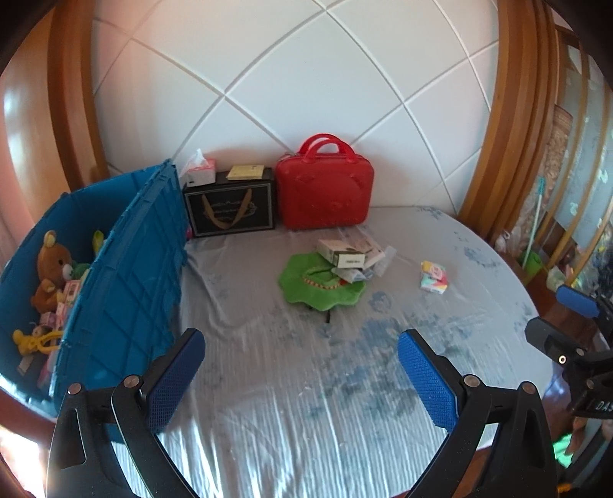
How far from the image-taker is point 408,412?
1.202ft

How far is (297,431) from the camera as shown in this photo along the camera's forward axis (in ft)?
1.144

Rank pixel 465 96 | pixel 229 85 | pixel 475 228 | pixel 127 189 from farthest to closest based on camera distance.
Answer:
1. pixel 475 228
2. pixel 465 96
3. pixel 229 85
4. pixel 127 189

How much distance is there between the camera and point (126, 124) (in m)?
0.507

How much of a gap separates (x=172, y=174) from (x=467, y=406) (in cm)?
60.9

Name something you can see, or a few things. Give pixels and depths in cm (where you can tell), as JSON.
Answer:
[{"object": "teddy bear", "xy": [52, 267]}, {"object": "red hard case", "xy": [323, 189], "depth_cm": 65.7}, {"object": "green frilly toy", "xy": [320, 285], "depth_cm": 57.2}, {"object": "blue crate", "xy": [126, 275], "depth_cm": 25.9}, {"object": "colourful tissue pack", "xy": [434, 276], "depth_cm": 57.8}, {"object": "tissue box", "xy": [197, 174], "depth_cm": 59.4}]

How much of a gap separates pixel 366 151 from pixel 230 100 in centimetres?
49.3

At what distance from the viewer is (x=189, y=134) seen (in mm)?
607

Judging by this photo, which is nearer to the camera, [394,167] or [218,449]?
[218,449]

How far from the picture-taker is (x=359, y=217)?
2.509ft

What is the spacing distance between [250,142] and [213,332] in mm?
571

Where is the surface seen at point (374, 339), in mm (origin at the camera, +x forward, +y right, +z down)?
(495, 163, 177)

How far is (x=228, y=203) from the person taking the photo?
0.669 metres

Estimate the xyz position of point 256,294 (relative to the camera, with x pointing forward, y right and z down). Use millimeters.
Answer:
(581, -115, 82)

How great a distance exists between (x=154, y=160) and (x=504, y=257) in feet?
5.703

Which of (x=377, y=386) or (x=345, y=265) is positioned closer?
(x=377, y=386)

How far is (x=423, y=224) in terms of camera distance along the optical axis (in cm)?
84.8

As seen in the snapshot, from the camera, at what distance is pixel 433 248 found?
74.1 centimetres
